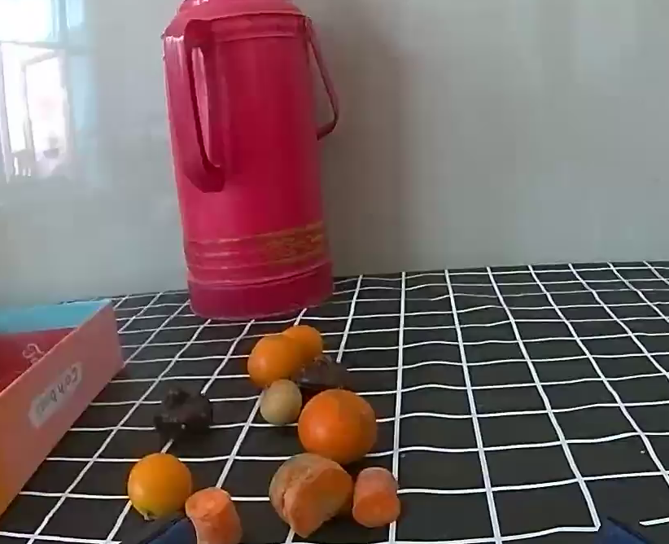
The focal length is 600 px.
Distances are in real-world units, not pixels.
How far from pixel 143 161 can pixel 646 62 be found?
23.37 inches

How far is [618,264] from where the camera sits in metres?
0.64

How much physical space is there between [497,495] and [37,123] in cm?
69.9

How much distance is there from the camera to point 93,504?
0.950ft

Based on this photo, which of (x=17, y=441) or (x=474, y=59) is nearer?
(x=17, y=441)

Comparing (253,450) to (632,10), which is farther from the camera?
(632,10)

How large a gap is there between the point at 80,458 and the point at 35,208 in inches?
19.36

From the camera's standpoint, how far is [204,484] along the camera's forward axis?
0.991 feet

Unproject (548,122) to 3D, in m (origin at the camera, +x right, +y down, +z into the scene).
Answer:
(0.233, -0.173, 0.639)

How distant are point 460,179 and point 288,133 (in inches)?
8.48

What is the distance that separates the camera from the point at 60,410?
0.37 metres

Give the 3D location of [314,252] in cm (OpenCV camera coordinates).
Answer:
(-1.9, -1.9, 58.9)

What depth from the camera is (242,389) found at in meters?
0.41

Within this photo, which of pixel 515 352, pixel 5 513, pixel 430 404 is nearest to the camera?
pixel 5 513

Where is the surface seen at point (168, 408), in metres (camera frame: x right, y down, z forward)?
(-0.101, 0.079, 0.352)

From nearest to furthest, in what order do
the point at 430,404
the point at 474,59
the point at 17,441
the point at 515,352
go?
1. the point at 17,441
2. the point at 430,404
3. the point at 515,352
4. the point at 474,59

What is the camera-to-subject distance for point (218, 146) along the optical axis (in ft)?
1.73

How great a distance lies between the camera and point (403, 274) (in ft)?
2.17

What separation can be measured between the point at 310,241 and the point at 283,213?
42 millimetres

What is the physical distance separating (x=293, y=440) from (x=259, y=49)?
346 mm

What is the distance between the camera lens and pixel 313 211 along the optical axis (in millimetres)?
586

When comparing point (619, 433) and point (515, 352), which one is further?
point (515, 352)

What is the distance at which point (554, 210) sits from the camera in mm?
659
